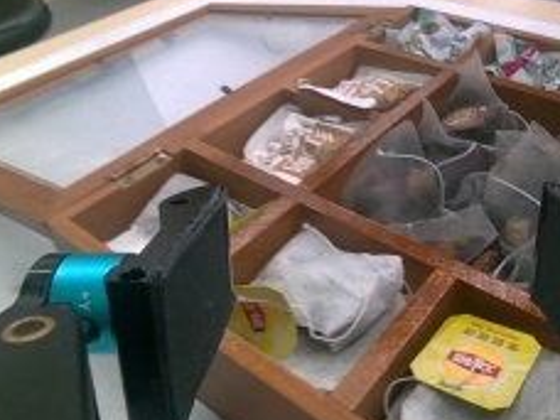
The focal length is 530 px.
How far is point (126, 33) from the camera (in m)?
0.448
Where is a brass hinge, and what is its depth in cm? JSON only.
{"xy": [158, 160], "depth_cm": 21.8}
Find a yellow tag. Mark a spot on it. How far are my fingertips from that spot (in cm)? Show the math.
Where the fingertips would meet: at (385, 245), depth: about 11.2 cm
Yellow tag: at (475, 359), depth: about 14.6 cm
Ahead = object depth - fingertip depth = 14.6 - 11.2 = 3.4 cm
Right of the fingertips: about 2.8 cm
Down from the fingertips: about 3.4 cm
Straight-line distance = sqrt(ahead^2 + right^2 + down^2) = sqrt(3.4^2 + 2.8^2 + 3.4^2) = 5.6 cm
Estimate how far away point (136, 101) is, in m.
0.356
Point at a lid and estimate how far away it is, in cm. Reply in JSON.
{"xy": [35, 148], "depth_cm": 31.8}
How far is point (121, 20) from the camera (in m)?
0.517
